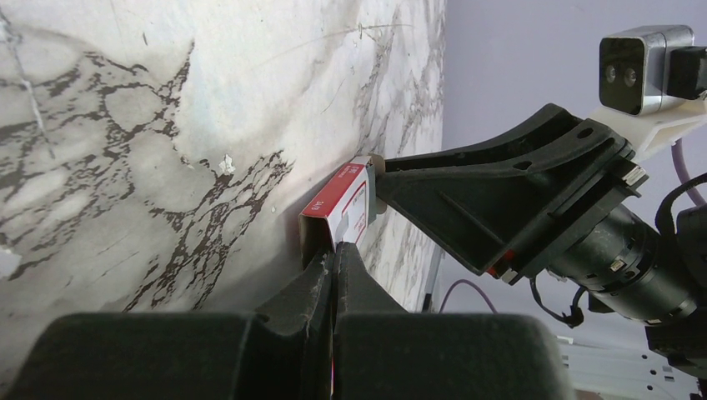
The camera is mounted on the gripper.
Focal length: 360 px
* **the spot at pixel (469, 372) camera distance (centimetres):** 3
* **depth gap the spot at pixel (439, 271) vs the spot at pixel (306, 310) (centimetres):** 73
* **the spot at pixel (327, 168) vs the spot at pixel (167, 137) nearer:** spot at pixel (167, 137)
* **depth to the spot at pixel (169, 227) (centimetres):** 8
